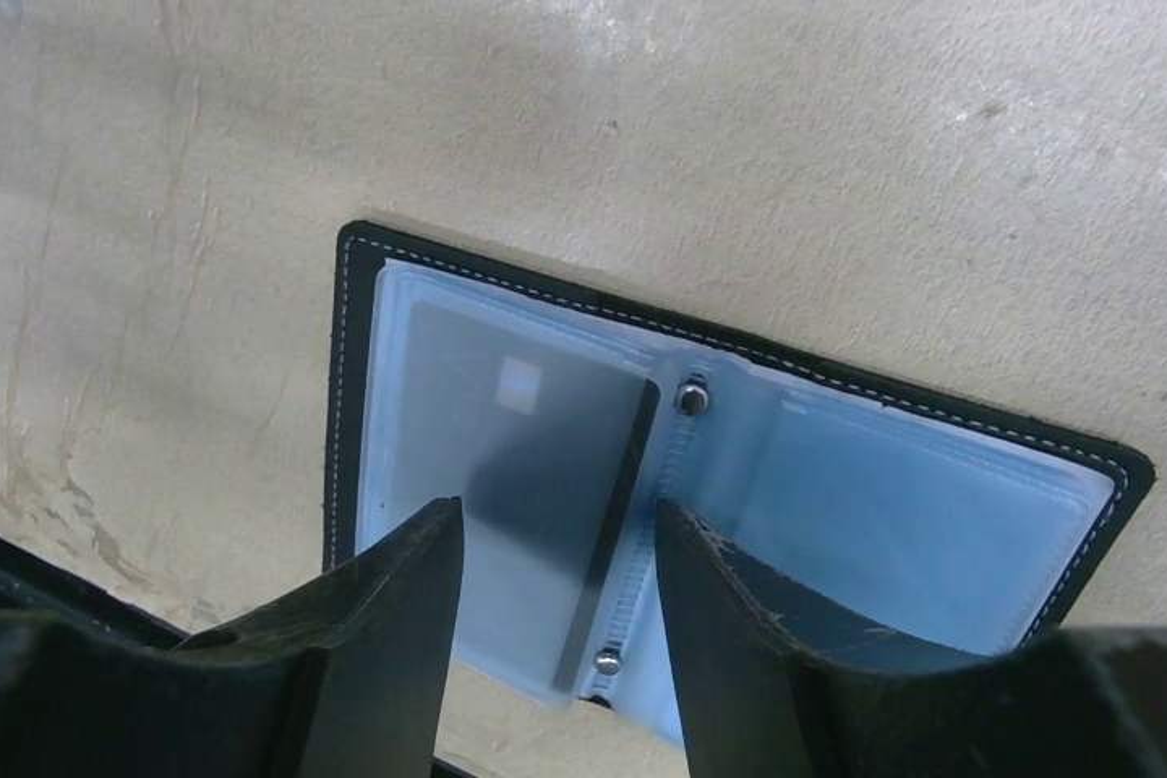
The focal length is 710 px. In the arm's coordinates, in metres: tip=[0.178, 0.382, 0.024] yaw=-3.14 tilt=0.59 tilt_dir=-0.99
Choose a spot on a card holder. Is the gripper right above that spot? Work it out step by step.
Card holder: pixel (535, 397)
Going straight down, the gripper lands at: (562, 515)
Gap right in the picture ≈ -0.006 m
Gap up in the picture ≈ 0.026 m
Picture right, in the arm's axes = (cos(yaw), sin(yaw)) = (cos(-3.14), sin(-3.14)) = (-1.000, -0.002)
Picture up, in the arm's axes = (-sin(yaw), cos(yaw)) = (0.002, -1.000)
Move = gap right × picture right + gap up × picture up = -0.006 × (-1.000, -0.002) + 0.026 × (0.002, -1.000) = (0.006, -0.026) m
Target = tip + move = (0.178, 0.382) + (0.006, -0.026) = (0.184, 0.356) m
Length of the move = √(0.006² + (-0.026)²) = 0.027 m
Lined up (within 0.02 m)? 0.027 ≥ 0.02, so no
